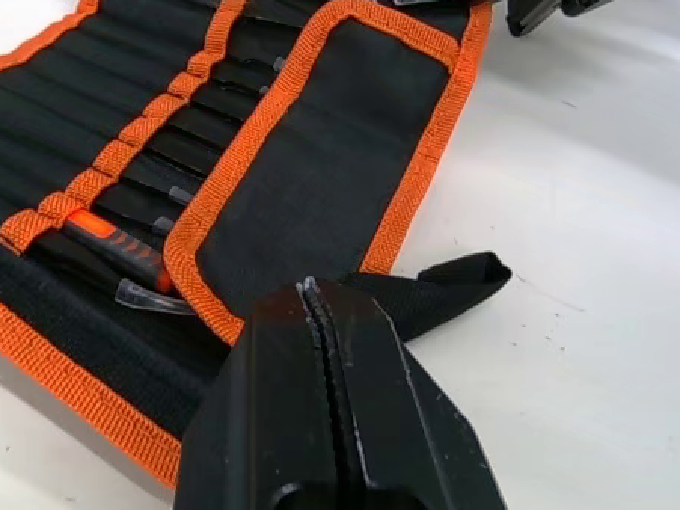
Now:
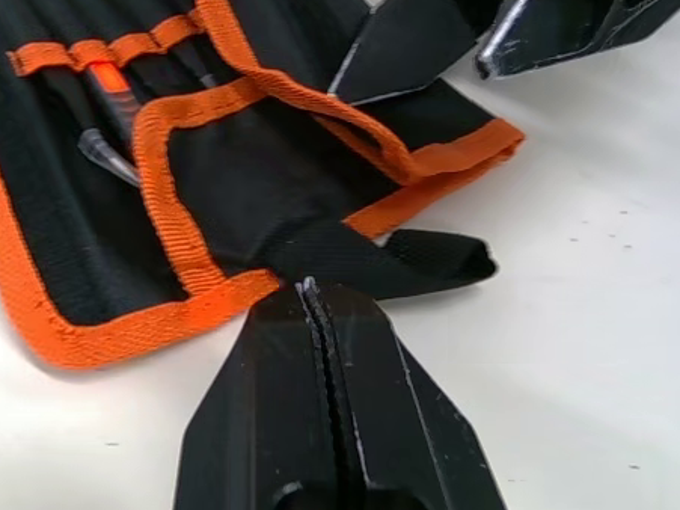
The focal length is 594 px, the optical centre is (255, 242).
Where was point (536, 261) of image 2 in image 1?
[477, 361]
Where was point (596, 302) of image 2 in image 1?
[533, 399]
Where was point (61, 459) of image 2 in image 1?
out of view
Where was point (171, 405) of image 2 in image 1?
out of view
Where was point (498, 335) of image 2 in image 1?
hidden
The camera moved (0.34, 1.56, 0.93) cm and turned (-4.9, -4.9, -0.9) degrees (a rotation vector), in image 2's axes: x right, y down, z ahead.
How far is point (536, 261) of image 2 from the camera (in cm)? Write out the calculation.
Match in image 1: (477, 361)
Lens distortion: small
Without the rotation = (477, 361) rotated by (4.9, 4.9, 0.9) degrees = (532, 316)
Parallax in y = 316 - 261 = 55 px
Pixels from centre = 316 - 242 = 74 px
Depth = (focal length * move down - pixels from centre * move ahead) / parallax = (594 * 1.56 - 74 * 0.93) / 55 = (926.64 - 68.82) / 55 = 857.82 / 55 = 15.6 cm
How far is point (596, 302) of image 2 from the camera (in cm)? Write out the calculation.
Match in image 1: (533, 399)
Lens distortion: small
Without the rotation = (533, 399) rotated by (4.9, 4.9, 0.9) degrees = (589, 356)
Parallax in y = 356 - 302 = 54 px
Pixels from centre = 356 - 242 = 114 px
Depth = (focal length * move down - pixels from centre * move ahead) / parallax = (594 * 1.56 - 114 * 0.93) / 54 = (926.64 - 106.02) / 54 = 820.62 / 54 = 15.2 cm
